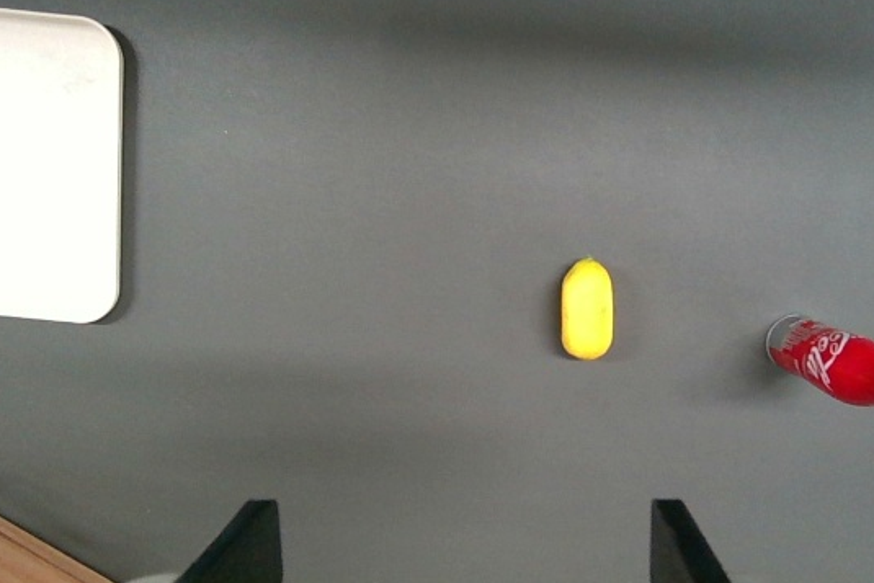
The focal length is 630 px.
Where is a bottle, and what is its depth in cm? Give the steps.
Pixel: (851, 368)
Endpoints: (844, 400), (865, 338)
Span in the image = sqrt((865 - 844)^2 + (400 - 338)^2) = 65 px
True span: about 5.0 cm
Depth = focal length * true span / span in the image = 630 * 5.0 / 65 = 48.5 cm
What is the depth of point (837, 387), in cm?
46.3
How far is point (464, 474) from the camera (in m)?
0.59
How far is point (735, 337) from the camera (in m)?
0.57
